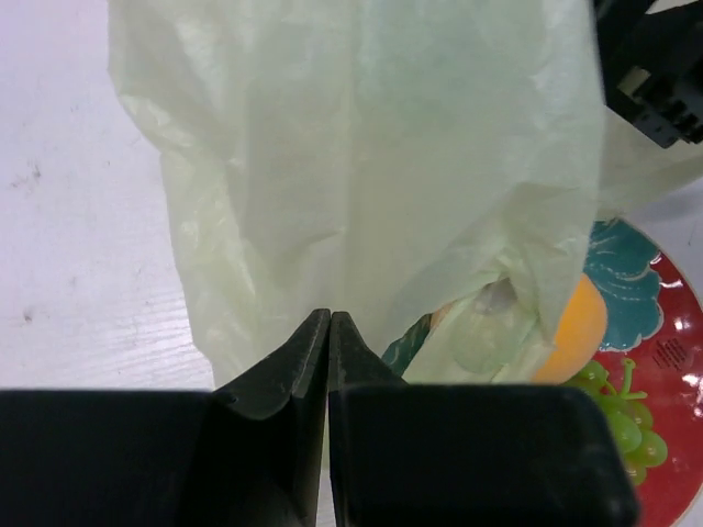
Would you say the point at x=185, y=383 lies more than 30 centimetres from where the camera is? nope
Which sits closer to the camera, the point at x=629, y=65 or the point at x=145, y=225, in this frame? the point at x=629, y=65
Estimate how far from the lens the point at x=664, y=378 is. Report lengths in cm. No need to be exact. 26 centimetres
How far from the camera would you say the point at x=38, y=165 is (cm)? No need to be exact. 26 centimetres
